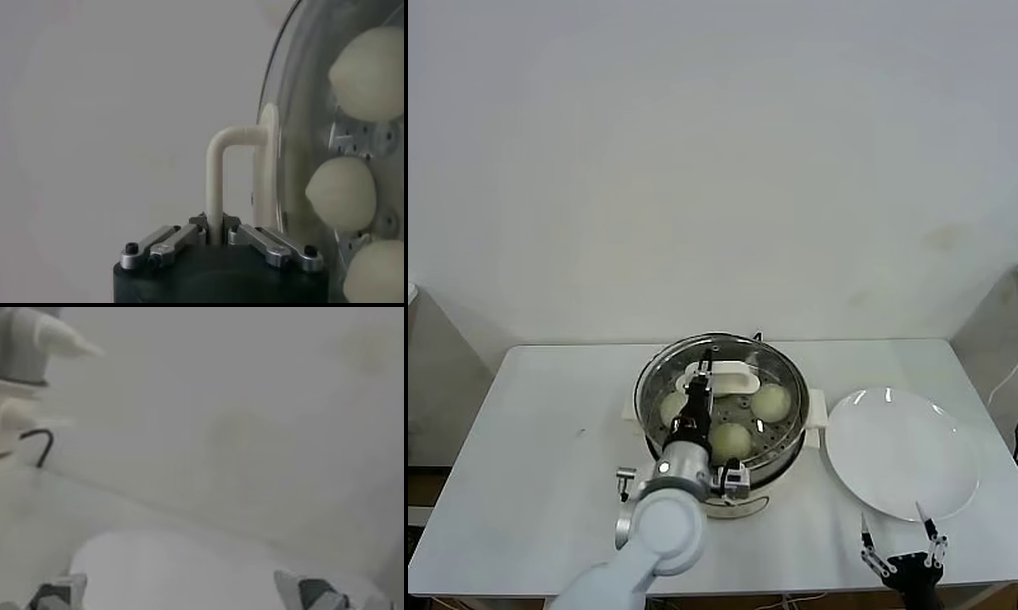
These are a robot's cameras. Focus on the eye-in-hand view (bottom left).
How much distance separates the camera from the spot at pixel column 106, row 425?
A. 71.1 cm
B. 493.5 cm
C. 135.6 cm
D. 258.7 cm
A. 71.1 cm
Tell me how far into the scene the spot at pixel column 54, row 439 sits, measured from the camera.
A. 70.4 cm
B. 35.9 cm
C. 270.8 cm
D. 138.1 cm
A. 70.4 cm
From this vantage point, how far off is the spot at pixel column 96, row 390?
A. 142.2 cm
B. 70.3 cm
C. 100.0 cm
B. 70.3 cm
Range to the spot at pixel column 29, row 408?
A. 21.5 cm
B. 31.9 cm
B. 31.9 cm
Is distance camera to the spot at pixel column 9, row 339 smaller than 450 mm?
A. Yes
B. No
A. Yes
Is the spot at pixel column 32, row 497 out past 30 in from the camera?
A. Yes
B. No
B. No
